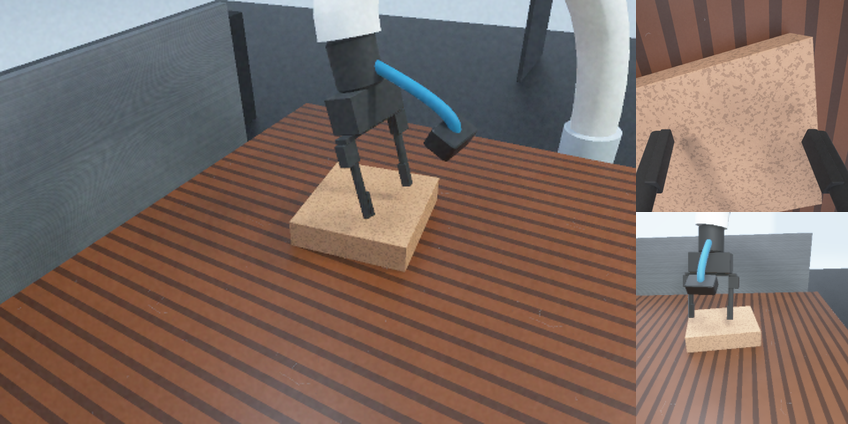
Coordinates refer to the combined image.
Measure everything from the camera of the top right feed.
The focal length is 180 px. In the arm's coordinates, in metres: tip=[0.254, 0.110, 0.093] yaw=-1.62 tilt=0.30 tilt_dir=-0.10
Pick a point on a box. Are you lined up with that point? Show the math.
Box: pixel (718, 128)
Spot straight below the gripper: (735, 117)
Gap right in the image ≈ -0.012 m
Gap up in the image ≈ -0.010 m
Image right, in the arm's axes = (cos(yaw), sin(yaw)) = (cos(-1.62), sin(-1.62)) = (-0.049, -0.999)
Image up, in the arm's axes = (-sin(yaw), cos(yaw)) = (0.999, -0.049)
Move = gap right × image right + gap up × image up = -0.012 × (-0.049, -0.999) + (-0.010) × (0.999, -0.049) = (-0.009, 0.012) m
Target = tip + move = (0.254, 0.110) + (-0.009, 0.012) = (0.245, 0.122) m
Distance to move = √((-0.009)² + 0.012²) = 0.015 m
Lined up (within 0.02 m)? 0.015 < 0.02, so yes
